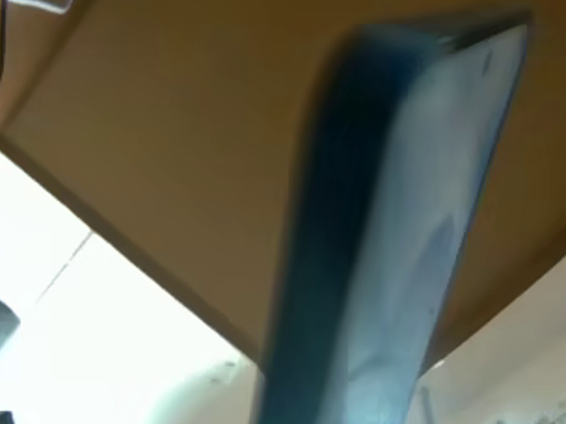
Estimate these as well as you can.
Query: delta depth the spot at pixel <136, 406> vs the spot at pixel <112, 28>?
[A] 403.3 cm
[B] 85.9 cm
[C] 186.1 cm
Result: C
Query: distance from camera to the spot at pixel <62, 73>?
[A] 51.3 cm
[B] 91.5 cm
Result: B
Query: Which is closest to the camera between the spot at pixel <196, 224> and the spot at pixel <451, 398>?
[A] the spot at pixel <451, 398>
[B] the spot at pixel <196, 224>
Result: B
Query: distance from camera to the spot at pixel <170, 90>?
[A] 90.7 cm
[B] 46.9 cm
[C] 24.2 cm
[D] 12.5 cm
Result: A
